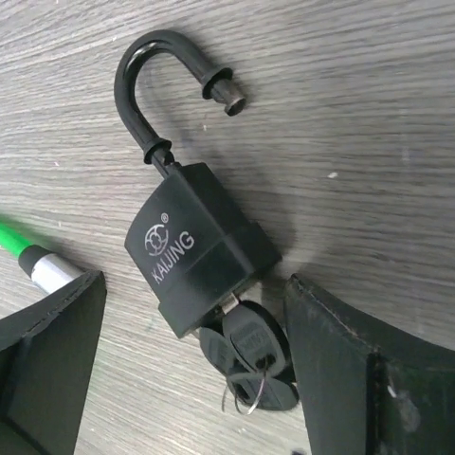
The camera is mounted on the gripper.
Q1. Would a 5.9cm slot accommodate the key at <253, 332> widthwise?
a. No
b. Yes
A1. b. Yes

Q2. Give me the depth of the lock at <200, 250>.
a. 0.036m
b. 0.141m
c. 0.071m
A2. b. 0.141m

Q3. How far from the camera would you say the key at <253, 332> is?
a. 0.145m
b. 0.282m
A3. a. 0.145m

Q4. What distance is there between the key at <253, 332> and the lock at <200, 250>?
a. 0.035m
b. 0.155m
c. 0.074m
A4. a. 0.035m

